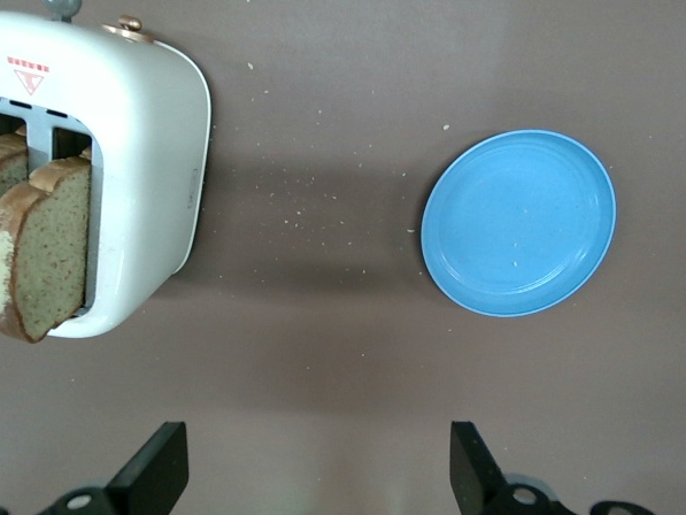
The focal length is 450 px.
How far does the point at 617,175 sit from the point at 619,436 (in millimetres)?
351

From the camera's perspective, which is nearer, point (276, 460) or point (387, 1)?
point (387, 1)

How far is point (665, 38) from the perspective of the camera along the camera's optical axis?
0.411 m

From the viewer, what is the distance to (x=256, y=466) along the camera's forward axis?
1.948 ft

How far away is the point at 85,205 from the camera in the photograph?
0.997ft

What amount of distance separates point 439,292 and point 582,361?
0.671 ft

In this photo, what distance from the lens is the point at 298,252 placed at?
48.7 cm

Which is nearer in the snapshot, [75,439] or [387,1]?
[387,1]

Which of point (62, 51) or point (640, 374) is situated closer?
point (62, 51)

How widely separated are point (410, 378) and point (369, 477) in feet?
0.551

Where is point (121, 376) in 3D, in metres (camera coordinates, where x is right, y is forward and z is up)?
(-0.272, 0.544, -0.146)

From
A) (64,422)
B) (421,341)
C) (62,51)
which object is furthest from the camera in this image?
(64,422)

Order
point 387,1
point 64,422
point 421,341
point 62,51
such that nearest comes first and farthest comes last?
1. point 62,51
2. point 387,1
3. point 421,341
4. point 64,422

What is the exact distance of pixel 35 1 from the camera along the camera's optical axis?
405 millimetres

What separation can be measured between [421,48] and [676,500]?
2.282 ft

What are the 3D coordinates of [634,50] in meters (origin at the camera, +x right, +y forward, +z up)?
(0.275, 0.415, 0.196)

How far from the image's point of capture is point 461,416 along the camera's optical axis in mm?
564

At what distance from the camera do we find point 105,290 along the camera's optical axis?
324 millimetres

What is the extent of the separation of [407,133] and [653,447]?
0.532 metres

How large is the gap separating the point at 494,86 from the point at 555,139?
78 millimetres

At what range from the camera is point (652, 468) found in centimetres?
59.3

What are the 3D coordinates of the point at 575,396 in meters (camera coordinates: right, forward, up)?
(0.293, 0.552, -0.175)

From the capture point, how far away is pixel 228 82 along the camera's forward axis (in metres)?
0.427
